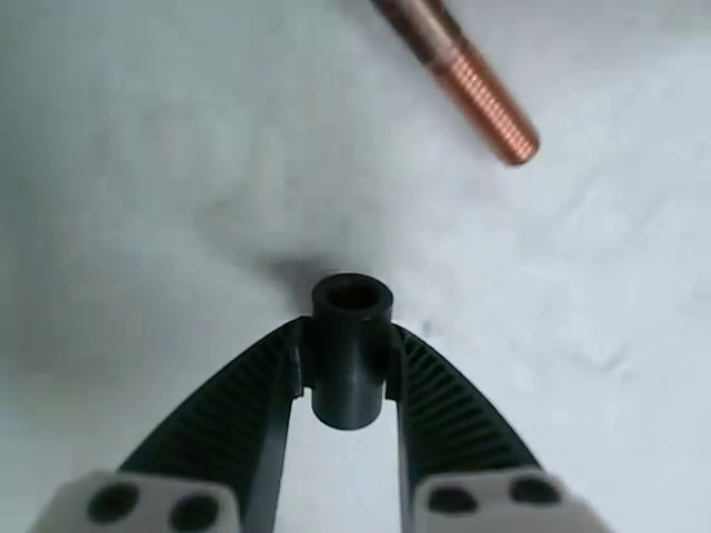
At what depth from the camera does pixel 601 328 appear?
0.453ft

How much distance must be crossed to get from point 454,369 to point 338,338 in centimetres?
2.8

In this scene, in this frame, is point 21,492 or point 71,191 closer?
point 71,191

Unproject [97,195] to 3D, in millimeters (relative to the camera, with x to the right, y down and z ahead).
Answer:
(-66, -18, 124)

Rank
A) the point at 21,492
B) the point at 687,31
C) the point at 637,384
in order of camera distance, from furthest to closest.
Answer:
the point at 21,492
the point at 637,384
the point at 687,31

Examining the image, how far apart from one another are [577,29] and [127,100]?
97 mm

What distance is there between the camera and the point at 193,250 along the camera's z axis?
13.2 centimetres

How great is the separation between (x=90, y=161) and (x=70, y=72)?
2.0cm

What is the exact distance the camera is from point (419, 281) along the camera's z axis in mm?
132

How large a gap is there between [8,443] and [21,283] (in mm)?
68

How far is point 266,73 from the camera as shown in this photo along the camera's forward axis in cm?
10.8

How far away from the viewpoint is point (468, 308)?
0.136m

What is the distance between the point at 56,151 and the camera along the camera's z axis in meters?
0.117

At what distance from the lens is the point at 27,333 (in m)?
0.145

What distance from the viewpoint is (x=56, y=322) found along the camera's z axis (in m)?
0.144

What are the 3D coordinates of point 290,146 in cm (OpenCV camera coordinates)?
(-1.7, -2.8, 11.5)

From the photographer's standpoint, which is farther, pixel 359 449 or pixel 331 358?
pixel 359 449
